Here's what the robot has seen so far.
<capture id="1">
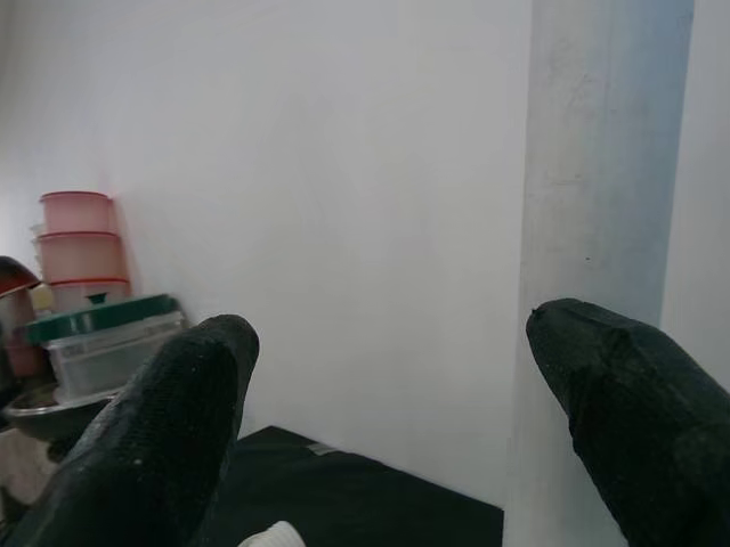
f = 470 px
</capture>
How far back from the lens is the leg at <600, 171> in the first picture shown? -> About 3.7 inches.
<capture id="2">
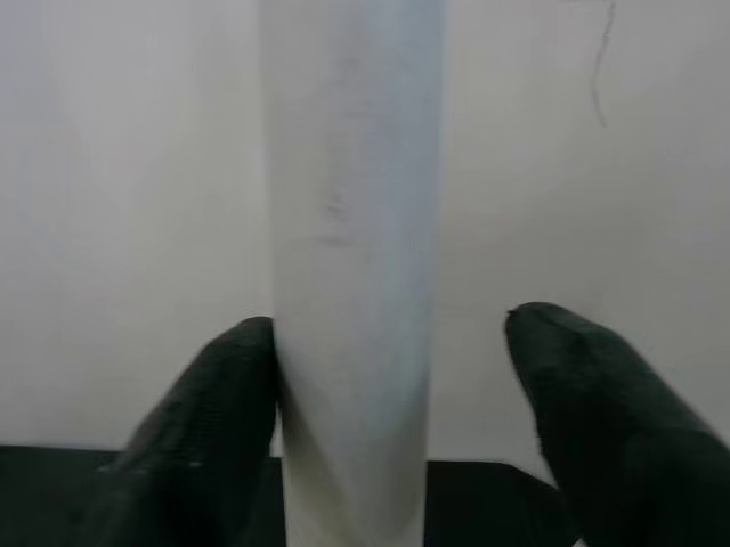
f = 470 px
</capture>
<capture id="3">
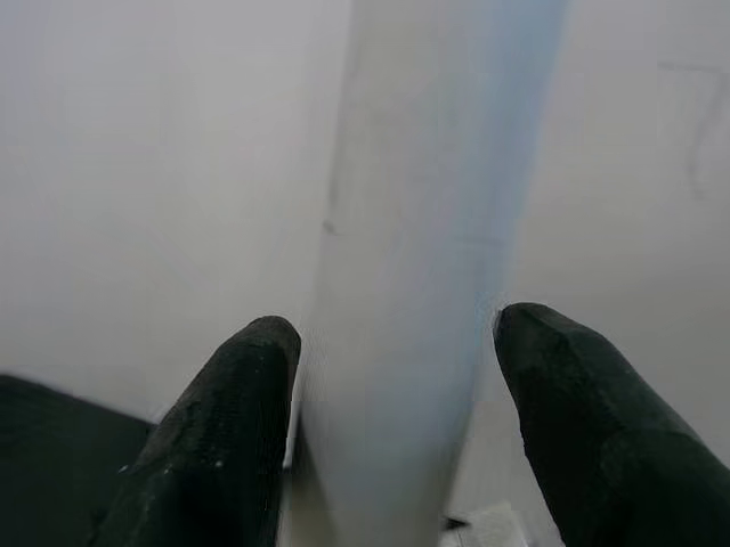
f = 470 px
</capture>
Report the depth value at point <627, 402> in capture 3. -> About 2.5 inches.
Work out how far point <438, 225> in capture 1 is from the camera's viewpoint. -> About 21.5 inches.
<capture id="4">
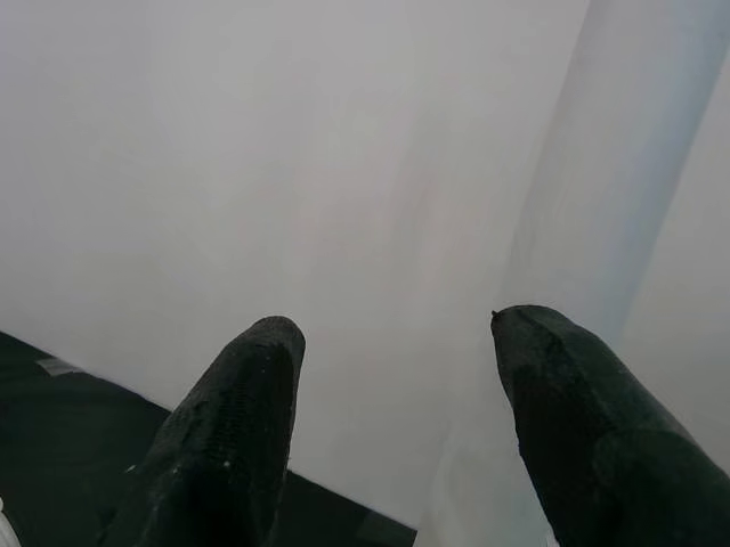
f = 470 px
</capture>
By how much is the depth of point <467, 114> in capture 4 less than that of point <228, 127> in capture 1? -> 19.7 inches.
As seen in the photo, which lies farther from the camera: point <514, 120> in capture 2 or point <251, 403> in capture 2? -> Point <514, 120> in capture 2.
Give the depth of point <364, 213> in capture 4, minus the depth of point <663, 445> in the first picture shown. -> 11.9 inches.
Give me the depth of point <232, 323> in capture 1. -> About 3.6 inches.
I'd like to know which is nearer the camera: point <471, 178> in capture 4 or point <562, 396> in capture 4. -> Point <562, 396> in capture 4.
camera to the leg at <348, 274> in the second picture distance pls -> About 2.9 inches.
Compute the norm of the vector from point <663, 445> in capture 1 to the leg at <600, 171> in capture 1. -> About 2.2 inches.
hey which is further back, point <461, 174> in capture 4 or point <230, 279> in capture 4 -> Point <230, 279> in capture 4.
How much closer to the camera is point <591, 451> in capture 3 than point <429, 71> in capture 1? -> 18.1 inches.
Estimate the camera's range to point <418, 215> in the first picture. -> About 22.4 inches.
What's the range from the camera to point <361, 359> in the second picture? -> About 3.1 inches.
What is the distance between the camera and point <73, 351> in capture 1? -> About 35.9 inches.
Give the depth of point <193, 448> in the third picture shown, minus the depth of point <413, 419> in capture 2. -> -1.1 inches.
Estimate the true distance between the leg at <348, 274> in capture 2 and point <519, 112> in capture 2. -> About 10.3 inches.
